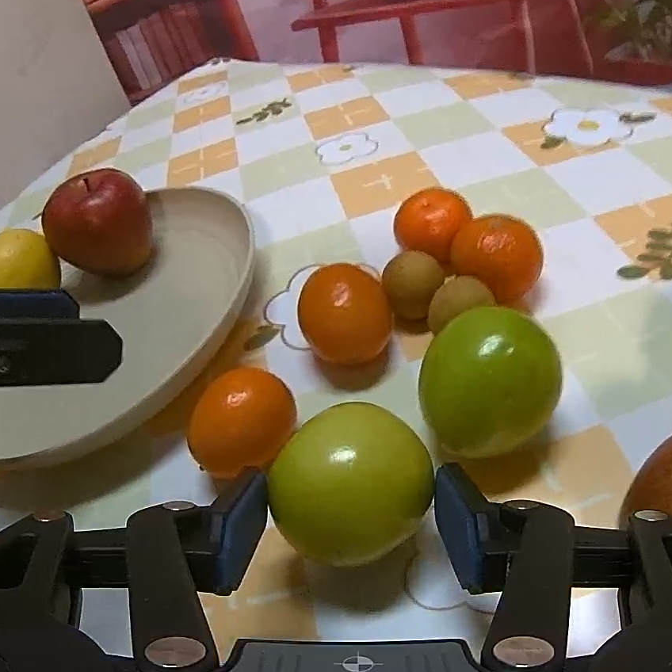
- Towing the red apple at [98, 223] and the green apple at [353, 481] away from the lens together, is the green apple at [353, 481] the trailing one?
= yes
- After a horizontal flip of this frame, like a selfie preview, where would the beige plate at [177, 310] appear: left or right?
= right
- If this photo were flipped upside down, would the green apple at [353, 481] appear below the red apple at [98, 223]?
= no
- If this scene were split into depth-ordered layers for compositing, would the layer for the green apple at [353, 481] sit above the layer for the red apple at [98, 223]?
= yes
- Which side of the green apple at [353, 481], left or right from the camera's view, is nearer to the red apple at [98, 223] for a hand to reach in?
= left
